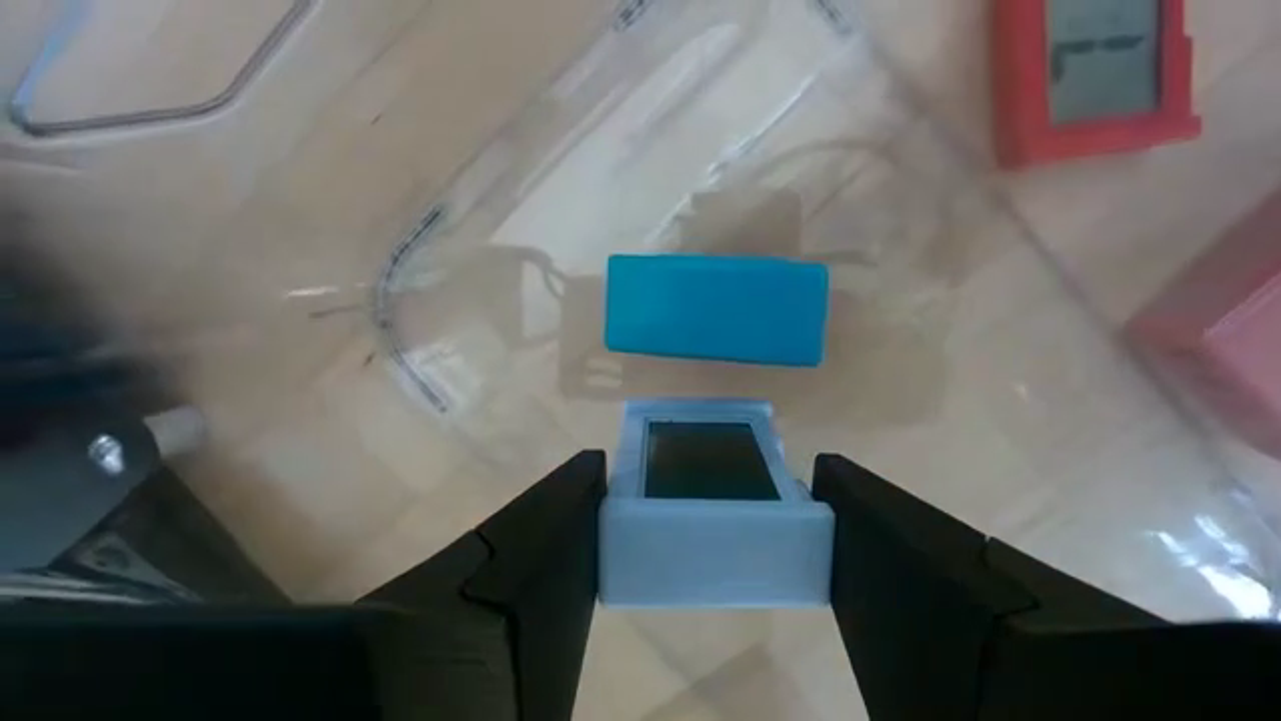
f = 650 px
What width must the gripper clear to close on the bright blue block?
I'd estimate 1.6 centimetres.

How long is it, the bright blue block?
Looks like 3.5 centimetres.

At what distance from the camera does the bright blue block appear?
Roughly 10.2 centimetres.

